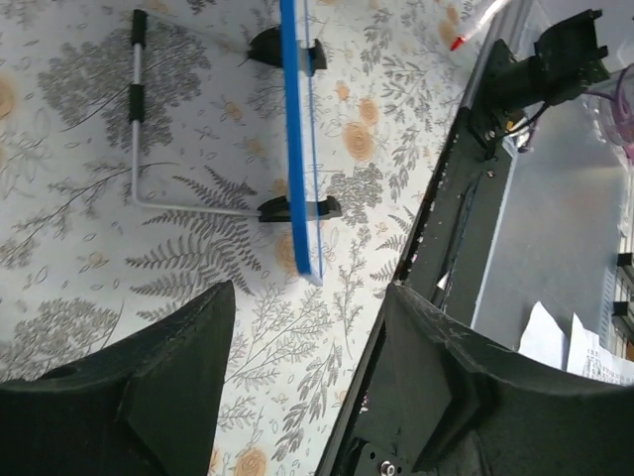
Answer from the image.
### I want the one farther from the camera, the spot at pixel (490,248) or the bent grey metal rod seen at (136,139).
spot at pixel (490,248)

### Range to the spot at pixel (483,170) in centimeters? Leave out the unit.
57.9

### Of the spot at pixel (446,162) and the spot at pixel (9,293), which sits deeper in the scene?
spot at pixel (446,162)

### What's the z-distance of the spot at pixel (563,73) from the camera in centimeters? Leave out the unit.
51.8

### How much distance separates the camera from the spot at pixel (383,335) in centimeters? Leave out the unit.
42.6

### Need depth of the spot at pixel (177,404) from the camera. In centimeters, please. Leave out the unit.
8.7

